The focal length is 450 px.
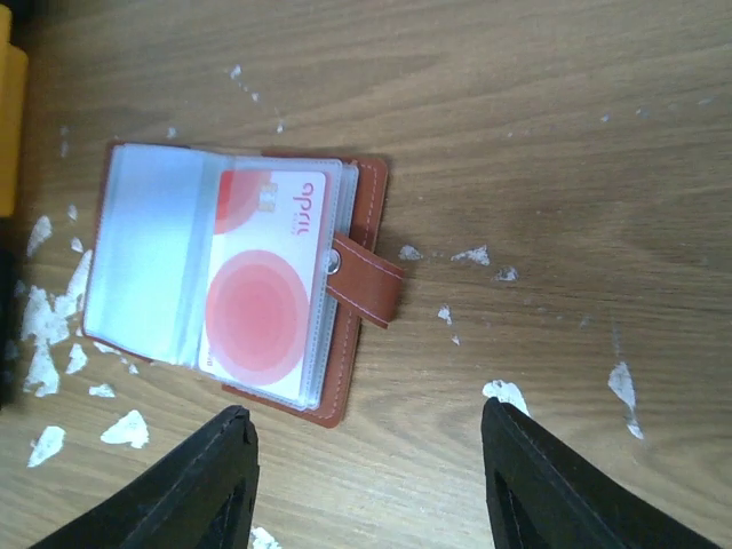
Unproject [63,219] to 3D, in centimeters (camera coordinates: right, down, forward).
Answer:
(-17.2, -3.2, 25.0)

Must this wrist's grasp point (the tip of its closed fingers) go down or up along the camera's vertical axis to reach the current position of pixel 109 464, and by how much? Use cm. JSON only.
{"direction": "down", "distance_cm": 6.3}

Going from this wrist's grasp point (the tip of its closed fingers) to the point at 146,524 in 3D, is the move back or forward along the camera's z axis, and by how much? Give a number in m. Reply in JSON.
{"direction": "back", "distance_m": 0.041}

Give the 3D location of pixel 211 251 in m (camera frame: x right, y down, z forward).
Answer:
(-0.067, -0.011, 0.191)

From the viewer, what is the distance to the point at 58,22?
0.859 ft

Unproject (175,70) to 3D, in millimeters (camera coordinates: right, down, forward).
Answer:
(-95, -102, 220)

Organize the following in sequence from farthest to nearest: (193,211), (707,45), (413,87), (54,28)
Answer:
(54,28) > (193,211) > (413,87) > (707,45)

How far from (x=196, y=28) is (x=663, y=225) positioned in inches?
8.61

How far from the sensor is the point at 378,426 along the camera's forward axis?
0.167 meters

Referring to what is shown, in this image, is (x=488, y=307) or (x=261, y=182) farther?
(x=261, y=182)

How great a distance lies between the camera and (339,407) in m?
0.171

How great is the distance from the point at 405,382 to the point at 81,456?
0.617 feet

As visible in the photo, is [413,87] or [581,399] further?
[413,87]

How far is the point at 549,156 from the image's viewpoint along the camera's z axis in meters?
0.147

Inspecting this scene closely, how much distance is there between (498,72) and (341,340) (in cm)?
11.1

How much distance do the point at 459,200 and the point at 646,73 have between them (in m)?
0.068

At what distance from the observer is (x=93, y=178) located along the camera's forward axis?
0.794 feet

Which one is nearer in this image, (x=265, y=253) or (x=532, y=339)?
(x=532, y=339)

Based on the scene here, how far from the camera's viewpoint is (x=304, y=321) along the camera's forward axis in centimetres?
16.8

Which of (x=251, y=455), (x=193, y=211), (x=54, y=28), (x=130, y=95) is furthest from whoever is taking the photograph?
(x=54, y=28)

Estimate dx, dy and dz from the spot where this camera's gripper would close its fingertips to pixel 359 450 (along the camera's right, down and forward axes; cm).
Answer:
(-0.4, 3.3, 7.4)

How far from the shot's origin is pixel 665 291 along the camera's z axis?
0.434 feet

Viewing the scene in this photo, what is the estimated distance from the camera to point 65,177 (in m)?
0.252

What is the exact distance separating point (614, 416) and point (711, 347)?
0.110 feet

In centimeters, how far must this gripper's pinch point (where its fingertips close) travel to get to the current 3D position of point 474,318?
7.2

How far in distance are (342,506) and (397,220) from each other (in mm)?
112

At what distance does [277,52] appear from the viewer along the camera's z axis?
0.640 feet
